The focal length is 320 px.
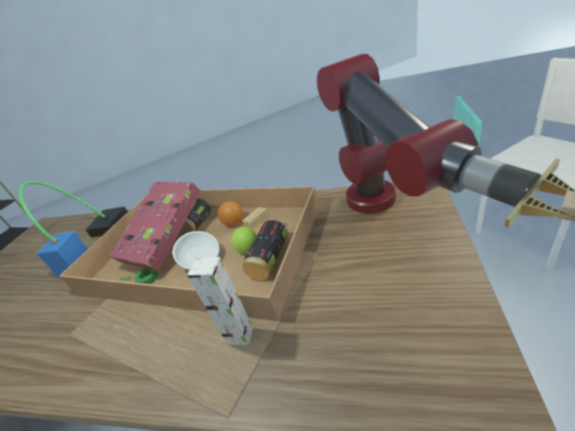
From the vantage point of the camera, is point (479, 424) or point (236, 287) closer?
point (479, 424)

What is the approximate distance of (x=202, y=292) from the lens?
54.6 cm

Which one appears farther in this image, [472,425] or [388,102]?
[388,102]

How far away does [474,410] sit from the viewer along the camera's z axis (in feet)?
1.527

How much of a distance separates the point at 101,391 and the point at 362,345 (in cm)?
51.4

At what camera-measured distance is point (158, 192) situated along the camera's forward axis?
940mm

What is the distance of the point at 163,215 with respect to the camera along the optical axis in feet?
2.853

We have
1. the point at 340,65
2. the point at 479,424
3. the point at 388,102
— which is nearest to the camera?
the point at 479,424

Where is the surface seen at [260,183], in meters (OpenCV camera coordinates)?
(-0.245, -0.295, 2.941)

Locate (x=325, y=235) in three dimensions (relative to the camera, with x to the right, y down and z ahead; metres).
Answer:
(0.102, 0.054, 0.850)

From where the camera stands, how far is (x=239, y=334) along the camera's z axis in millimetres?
612

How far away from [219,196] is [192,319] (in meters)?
0.439

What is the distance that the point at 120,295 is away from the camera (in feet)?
2.617

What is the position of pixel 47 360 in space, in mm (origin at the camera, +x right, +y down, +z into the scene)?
(-539, 326, 714)

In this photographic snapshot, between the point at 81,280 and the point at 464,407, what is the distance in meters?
0.863

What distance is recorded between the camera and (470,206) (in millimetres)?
2081

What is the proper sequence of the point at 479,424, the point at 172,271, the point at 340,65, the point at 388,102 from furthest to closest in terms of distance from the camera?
the point at 172,271 > the point at 340,65 > the point at 388,102 > the point at 479,424

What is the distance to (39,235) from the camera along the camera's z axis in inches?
47.58

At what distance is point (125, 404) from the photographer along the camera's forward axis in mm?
590

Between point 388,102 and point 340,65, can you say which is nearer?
point 388,102

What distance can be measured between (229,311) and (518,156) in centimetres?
171.6

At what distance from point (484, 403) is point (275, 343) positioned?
35.2cm

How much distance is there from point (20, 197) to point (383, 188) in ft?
3.282
